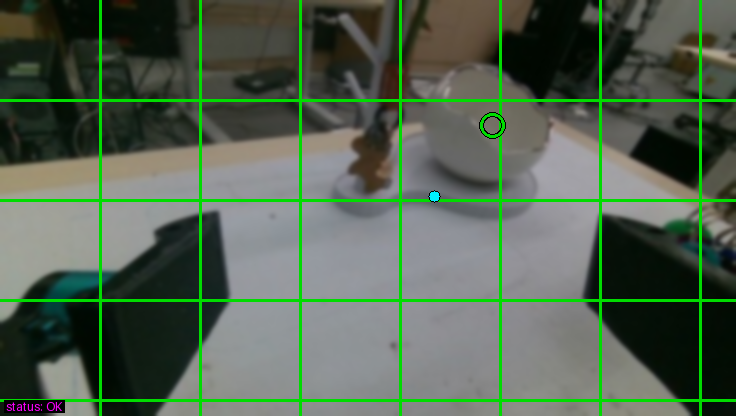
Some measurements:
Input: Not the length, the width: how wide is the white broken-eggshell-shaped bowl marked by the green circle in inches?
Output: The white broken-eggshell-shaped bowl marked by the green circle has a width of 5.0 inches.
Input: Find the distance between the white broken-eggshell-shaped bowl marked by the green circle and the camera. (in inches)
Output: The camera is separated from the white broken-eggshell-shaped bowl marked by the green circle by 17.5 inches.
